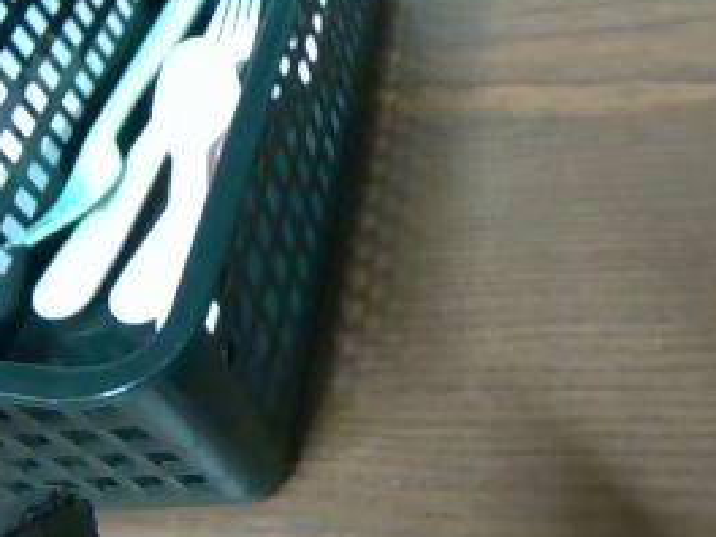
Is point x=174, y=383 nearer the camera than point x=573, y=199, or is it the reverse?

That's point x=174, y=383.

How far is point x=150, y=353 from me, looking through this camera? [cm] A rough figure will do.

Its depth is about 18 cm.

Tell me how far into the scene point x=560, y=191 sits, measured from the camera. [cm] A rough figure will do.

It's about 28 cm away.

